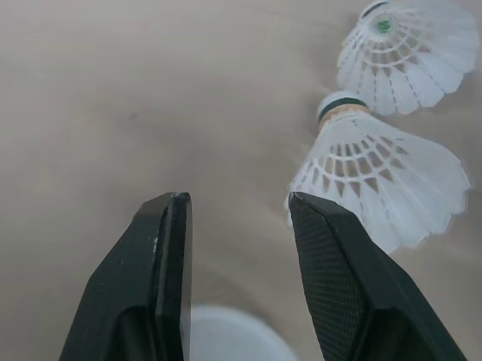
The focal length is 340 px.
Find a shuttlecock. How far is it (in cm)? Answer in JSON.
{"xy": [408, 53], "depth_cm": 20.9}
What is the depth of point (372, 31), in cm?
21.7
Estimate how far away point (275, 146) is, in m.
0.19
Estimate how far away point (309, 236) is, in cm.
8.4
